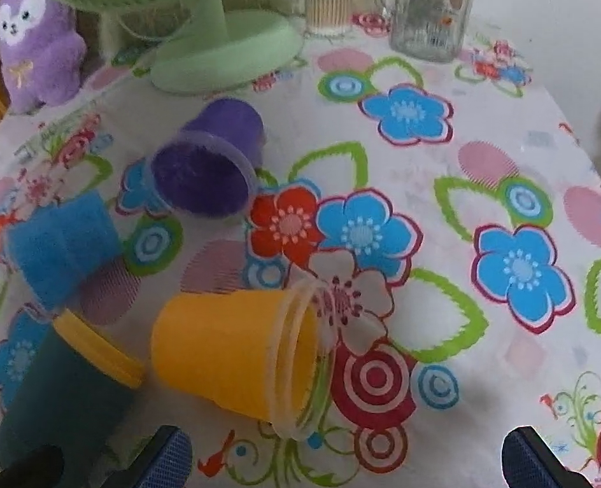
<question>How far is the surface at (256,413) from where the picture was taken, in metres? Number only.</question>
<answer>0.164</answer>
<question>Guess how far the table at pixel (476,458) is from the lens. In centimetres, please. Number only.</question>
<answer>17.9</answer>
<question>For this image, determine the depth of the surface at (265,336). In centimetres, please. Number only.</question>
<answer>15.8</answer>
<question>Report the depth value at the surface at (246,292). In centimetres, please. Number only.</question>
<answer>18.9</answer>
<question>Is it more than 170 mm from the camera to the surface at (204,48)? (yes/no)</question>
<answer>Yes</answer>
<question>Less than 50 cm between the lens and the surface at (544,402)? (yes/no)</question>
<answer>Yes</answer>
